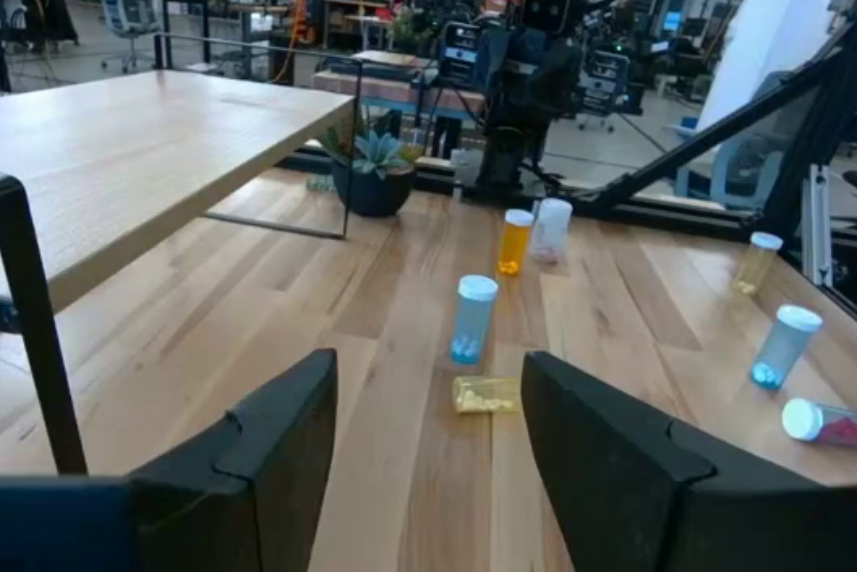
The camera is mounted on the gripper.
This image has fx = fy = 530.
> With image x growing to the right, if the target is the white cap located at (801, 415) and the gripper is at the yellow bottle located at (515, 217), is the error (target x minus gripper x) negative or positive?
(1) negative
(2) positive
2
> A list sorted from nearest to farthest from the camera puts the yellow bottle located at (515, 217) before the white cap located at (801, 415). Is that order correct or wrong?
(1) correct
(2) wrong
2
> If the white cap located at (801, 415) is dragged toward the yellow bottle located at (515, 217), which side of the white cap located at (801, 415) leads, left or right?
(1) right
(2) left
2
